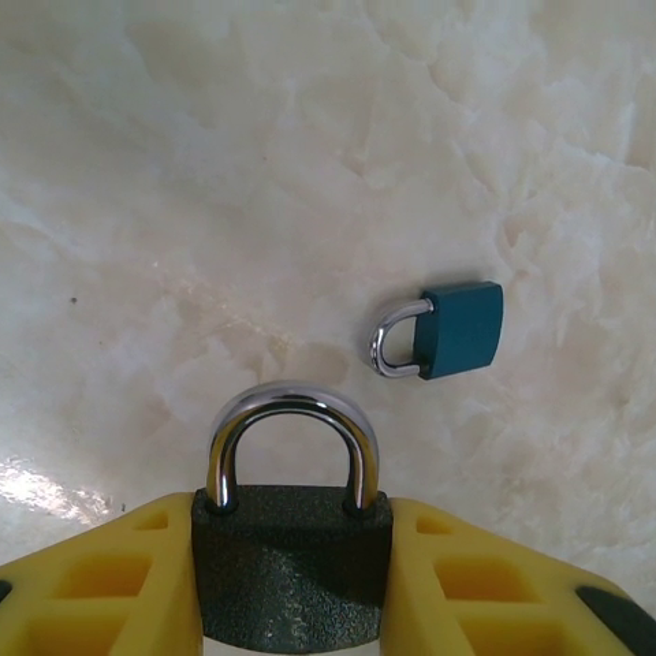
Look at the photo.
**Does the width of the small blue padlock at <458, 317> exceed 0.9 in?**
yes

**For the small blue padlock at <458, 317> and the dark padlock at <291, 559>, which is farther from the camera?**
the small blue padlock

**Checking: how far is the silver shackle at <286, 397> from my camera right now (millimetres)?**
83 mm

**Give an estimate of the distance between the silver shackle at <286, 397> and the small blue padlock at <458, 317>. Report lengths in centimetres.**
14.8 cm

